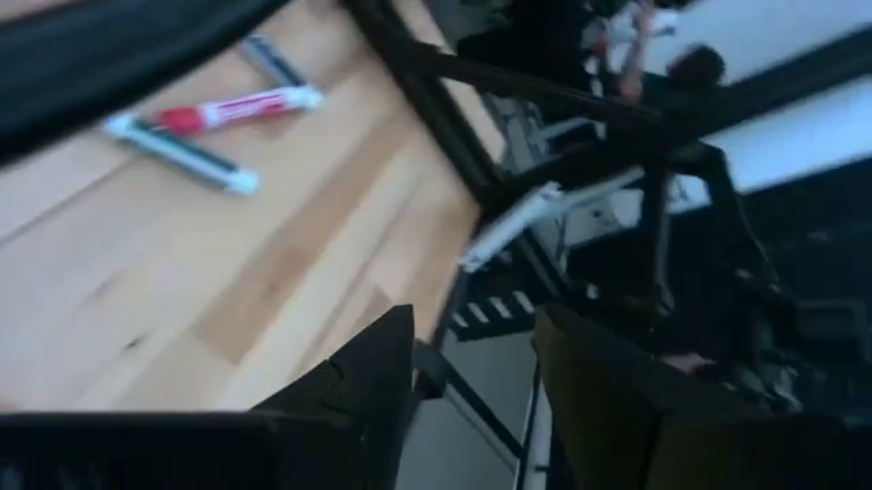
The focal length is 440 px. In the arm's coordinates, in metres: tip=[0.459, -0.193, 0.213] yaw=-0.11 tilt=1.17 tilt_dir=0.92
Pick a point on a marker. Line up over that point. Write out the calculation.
Marker: at (192, 120)
Spot straight below the gripper: (132, 428)
Gap right in the picture ≈ -0.036 m (measured in the arm's xy plane; from this camera angle, the point appears right of the landing spot)
Gap up in the picture ≈ 0.182 m
Picture right, in the arm's axes = (cos(yaw), sin(yaw)) = (cos(-0.11), sin(-0.11)) = (0.994, -0.110)
Picture up, in the arm's axes = (-sin(yaw), cos(yaw)) = (0.110, 0.994)
Move = gap right · picture right + gap up · picture up = -0.036 · (0.994, -0.110) + 0.182 · (0.110, 0.994) = (-0.016, 0.185) m
Goal = tip + move = (0.459, -0.193) + (-0.016, 0.185) = (0.443, -0.008) m
Distance to move = √((-0.016)² + 0.185²) = 0.186 m
Lined up to begin with (within 0.02 m)? 0.186 ≥ 0.02, so no
